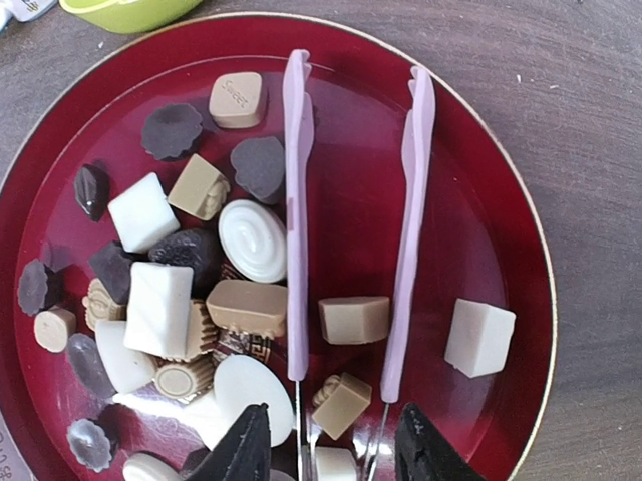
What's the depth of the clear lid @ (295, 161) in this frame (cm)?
I can't answer that: there isn't a clear lid in the photo.
Point (92, 416) from the cream cube @ (478, 337), distance (cm)?
Around 19.7 cm
